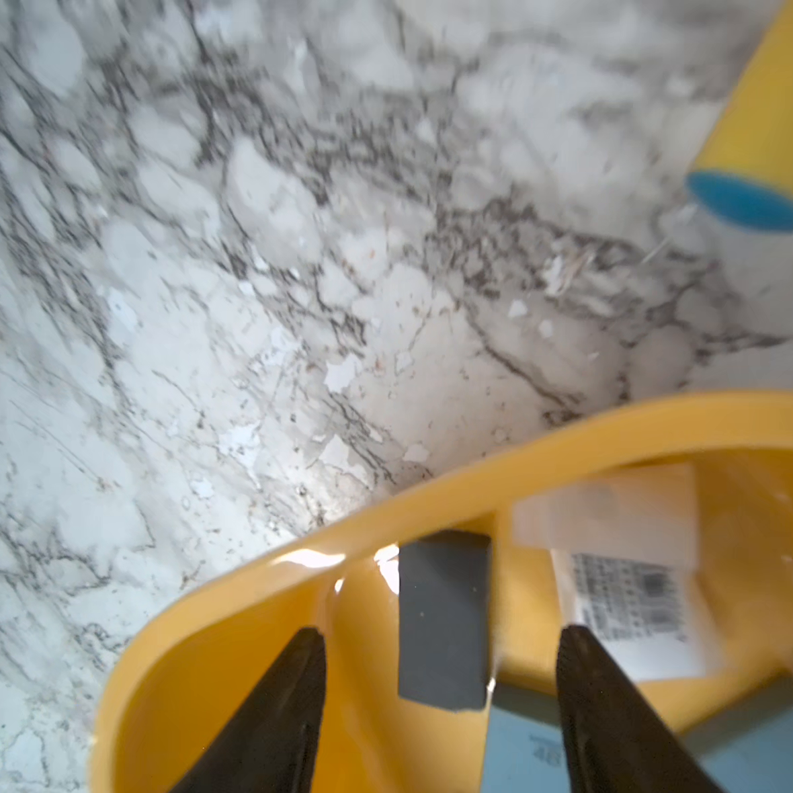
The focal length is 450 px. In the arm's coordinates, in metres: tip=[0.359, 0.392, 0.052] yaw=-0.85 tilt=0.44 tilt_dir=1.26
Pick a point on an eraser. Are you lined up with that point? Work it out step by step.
Eraser: at (443, 614)
Spot straight below the gripper: (455, 594)
Offset right in the picture ≈ -0.002 m
Offset up in the picture ≈ -0.006 m
Picture right, in the arm's axes = (cos(yaw), sin(yaw)) = (cos(-0.85), sin(-0.85)) = (0.660, -0.751)
Picture up, in the arm's axes = (-sin(yaw), cos(yaw)) = (0.751, 0.660)
Move = offset right × picture right + offset up × picture up = -0.002 × (0.660, -0.751) + (-0.006) × (0.751, 0.660) = (-0.006, -0.002) m
New position = tip + move = (0.359, 0.392) + (-0.006, -0.002) = (0.353, 0.390) m
Length of the move = √((-0.006)² + (-0.002)²) = 0.006 m
Lined up (within 0.02 m)? 0.006 < 0.02, so yes
